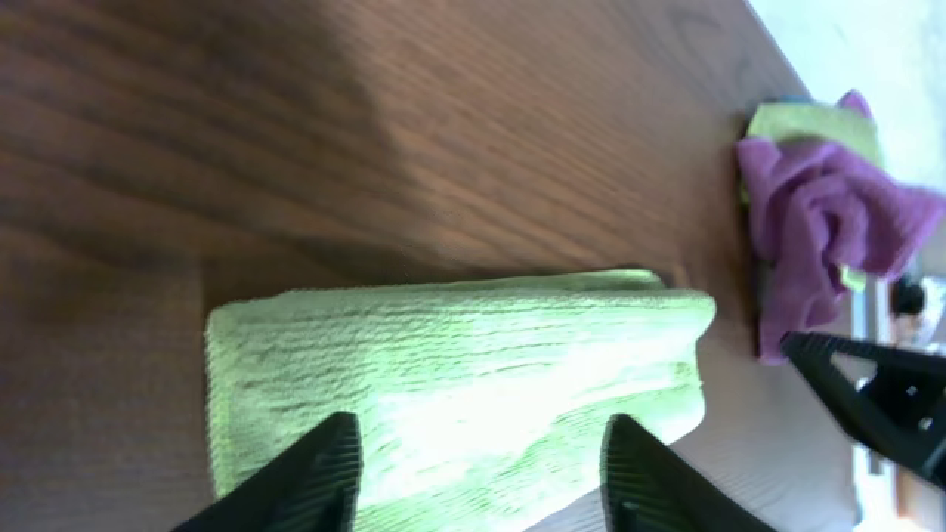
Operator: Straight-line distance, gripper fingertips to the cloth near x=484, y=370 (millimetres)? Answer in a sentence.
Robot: From the fingertips, the distance to the cloth near x=484, y=370 comes to 98 mm.
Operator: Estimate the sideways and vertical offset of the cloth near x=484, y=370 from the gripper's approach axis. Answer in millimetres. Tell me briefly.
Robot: Go 3 mm right and 50 mm down.
